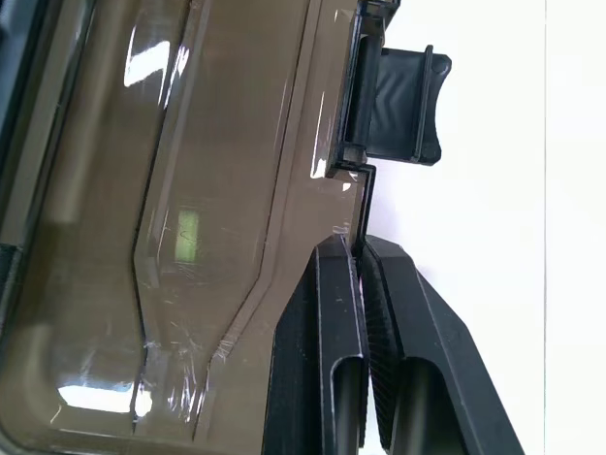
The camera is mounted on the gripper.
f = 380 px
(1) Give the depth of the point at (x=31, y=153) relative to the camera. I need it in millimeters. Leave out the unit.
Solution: 101
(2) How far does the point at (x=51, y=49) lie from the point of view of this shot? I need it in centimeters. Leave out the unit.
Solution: 10.3
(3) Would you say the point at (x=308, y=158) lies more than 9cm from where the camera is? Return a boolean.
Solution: true
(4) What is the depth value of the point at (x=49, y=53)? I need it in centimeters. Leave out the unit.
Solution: 10.3
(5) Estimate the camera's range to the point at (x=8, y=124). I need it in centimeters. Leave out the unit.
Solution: 9.6
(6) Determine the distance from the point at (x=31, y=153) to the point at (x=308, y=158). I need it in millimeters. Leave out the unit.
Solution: 78
